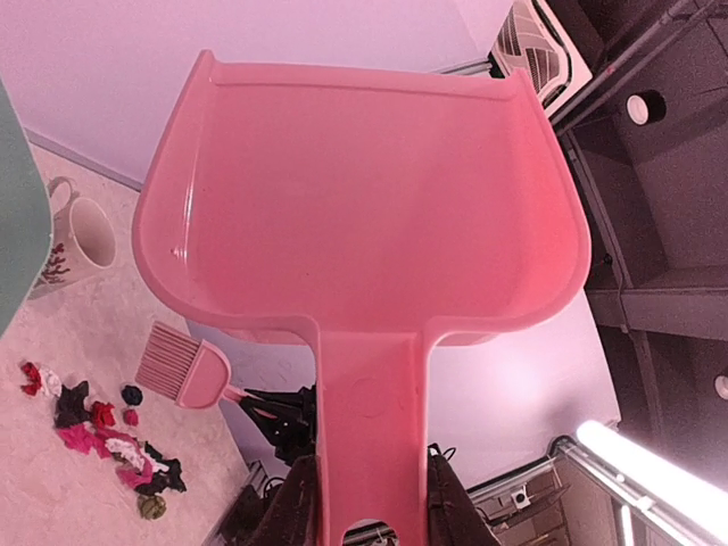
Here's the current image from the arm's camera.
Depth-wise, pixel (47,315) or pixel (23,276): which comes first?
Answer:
Pixel (23,276).
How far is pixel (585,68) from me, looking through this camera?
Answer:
76.3in.
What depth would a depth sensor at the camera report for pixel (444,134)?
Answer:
6.0in.
